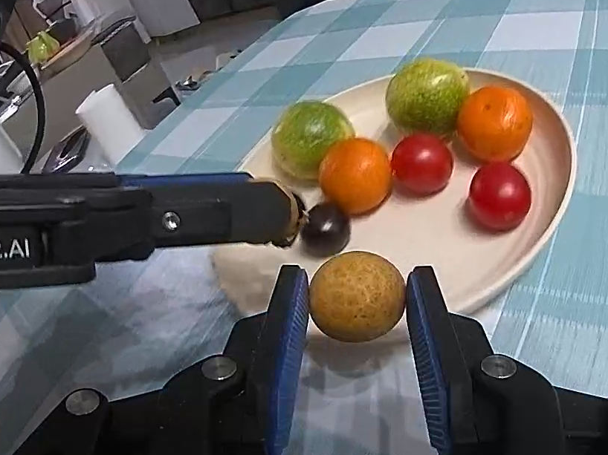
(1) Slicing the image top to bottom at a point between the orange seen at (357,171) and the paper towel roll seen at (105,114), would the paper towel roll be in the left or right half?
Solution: left
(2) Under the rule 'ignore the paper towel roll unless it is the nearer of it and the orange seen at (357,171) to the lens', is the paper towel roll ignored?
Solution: yes
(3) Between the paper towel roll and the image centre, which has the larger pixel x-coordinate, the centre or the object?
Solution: the centre
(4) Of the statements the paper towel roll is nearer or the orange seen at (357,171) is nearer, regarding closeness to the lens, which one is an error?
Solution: the paper towel roll is nearer
